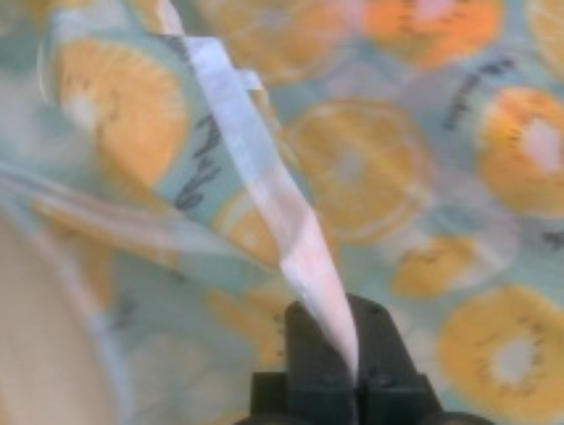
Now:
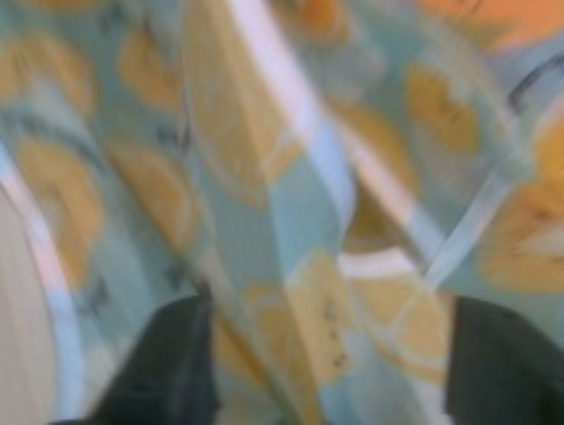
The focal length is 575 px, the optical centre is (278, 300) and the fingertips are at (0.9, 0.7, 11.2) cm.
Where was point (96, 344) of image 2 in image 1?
[135, 348]
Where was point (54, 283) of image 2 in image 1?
[87, 308]
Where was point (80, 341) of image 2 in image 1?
[118, 350]
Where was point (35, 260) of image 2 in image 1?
[68, 293]
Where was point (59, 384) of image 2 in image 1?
[109, 387]
